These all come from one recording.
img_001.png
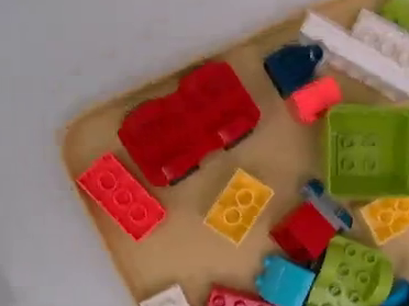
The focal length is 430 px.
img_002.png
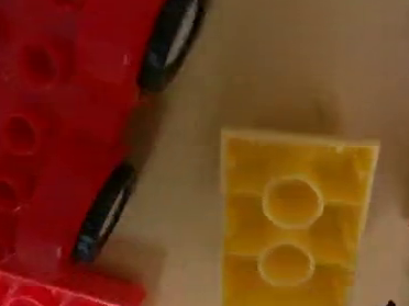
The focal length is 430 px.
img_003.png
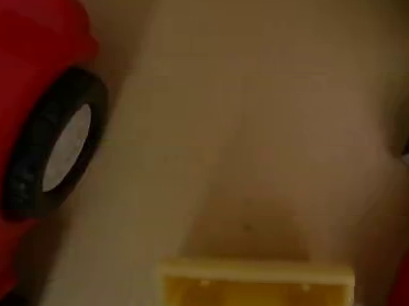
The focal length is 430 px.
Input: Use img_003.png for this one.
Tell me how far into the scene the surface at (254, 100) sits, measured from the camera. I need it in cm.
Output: 8.7 cm
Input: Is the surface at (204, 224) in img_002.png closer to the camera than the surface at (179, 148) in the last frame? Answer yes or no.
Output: no
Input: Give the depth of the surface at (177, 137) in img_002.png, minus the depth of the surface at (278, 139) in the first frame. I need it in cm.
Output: -21.7 cm
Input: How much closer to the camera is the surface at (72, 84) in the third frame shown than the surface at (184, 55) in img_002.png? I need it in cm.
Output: 3.5 cm
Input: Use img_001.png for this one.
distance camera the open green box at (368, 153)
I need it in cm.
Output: 31.1 cm
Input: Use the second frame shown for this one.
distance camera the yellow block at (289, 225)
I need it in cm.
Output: 9.3 cm
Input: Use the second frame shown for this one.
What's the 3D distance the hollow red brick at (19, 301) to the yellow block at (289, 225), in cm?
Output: 8.6 cm
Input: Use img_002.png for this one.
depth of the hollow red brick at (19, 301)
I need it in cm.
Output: 12.9 cm
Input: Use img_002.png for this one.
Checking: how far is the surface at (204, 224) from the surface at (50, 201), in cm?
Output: 4.6 cm
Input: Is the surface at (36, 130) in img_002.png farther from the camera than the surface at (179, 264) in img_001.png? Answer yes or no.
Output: no
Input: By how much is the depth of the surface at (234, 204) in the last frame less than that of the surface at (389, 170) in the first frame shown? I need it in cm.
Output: 21.6 cm
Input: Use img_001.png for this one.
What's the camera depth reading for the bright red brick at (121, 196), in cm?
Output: 32.0 cm
